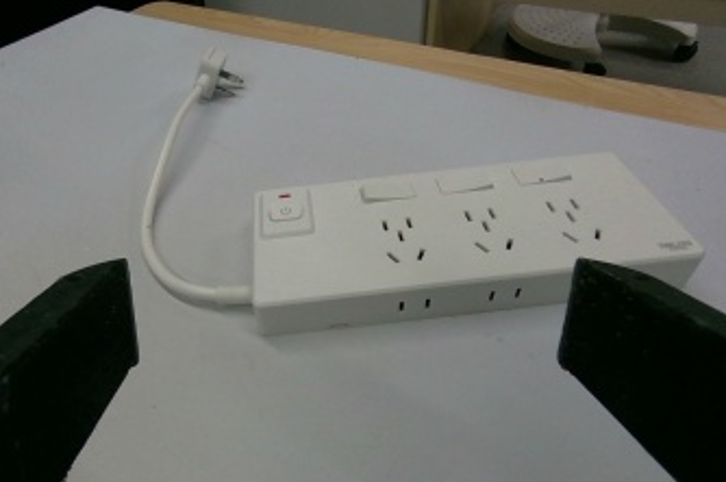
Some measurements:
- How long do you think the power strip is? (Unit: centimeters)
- 21.1 cm
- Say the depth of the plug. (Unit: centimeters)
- 39.5 cm
